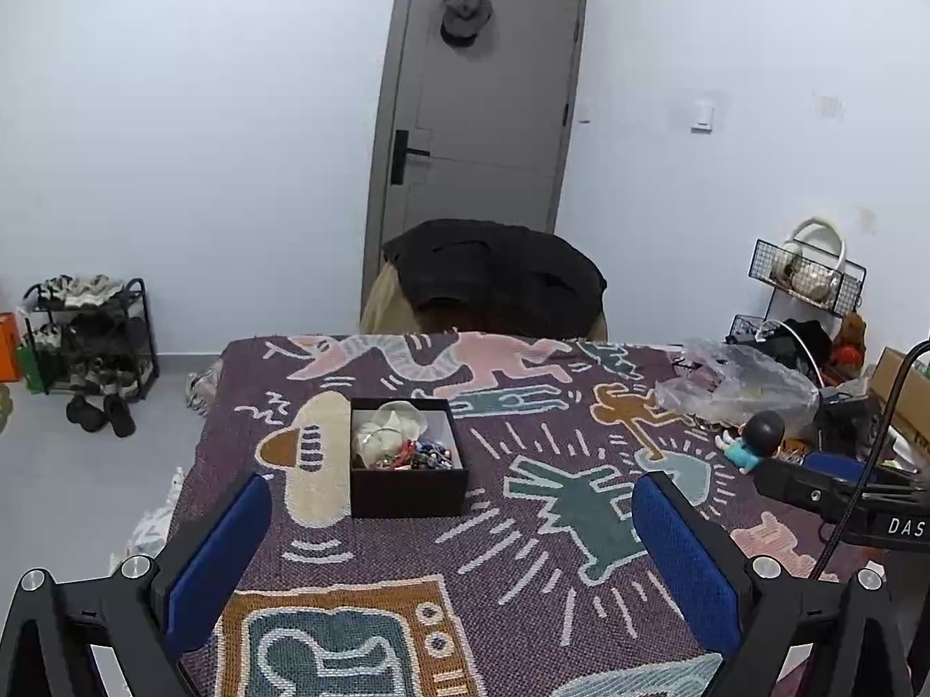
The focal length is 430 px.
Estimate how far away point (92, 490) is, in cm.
105.7
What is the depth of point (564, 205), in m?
1.89
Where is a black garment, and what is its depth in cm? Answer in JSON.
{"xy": [533, 286], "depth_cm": 89.0}
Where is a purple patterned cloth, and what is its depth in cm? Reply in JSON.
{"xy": [517, 634], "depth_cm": 27.1}
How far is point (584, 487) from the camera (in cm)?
43.5
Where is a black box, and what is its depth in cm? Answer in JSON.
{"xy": [419, 491], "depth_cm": 36.0}
